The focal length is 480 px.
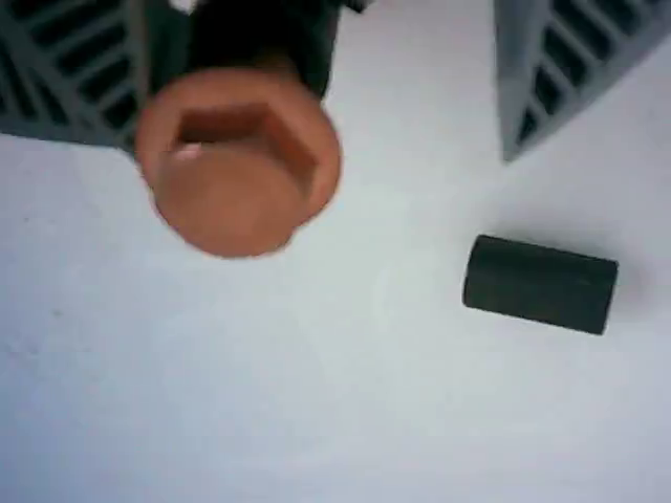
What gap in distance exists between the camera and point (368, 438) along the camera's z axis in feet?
0.717

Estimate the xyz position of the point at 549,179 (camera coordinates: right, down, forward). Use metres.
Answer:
(0.143, -0.042, 0.304)

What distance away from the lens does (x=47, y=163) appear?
225 millimetres

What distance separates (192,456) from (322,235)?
119 mm

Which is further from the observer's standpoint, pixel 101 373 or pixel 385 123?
pixel 385 123

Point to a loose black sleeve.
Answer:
[541, 283]

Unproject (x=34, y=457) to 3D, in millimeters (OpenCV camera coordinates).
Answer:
(-112, 82, 184)

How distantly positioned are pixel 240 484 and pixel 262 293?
0.270 feet

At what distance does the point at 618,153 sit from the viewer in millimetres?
320

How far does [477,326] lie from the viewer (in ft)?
0.831

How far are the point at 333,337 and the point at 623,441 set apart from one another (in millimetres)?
167

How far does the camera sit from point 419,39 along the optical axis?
29.3cm

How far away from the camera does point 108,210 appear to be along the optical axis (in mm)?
226

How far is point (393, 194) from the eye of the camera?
10.63 inches

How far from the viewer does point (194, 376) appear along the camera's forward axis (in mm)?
209

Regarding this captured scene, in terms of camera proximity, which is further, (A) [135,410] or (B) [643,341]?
(B) [643,341]

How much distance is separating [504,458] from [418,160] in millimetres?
164
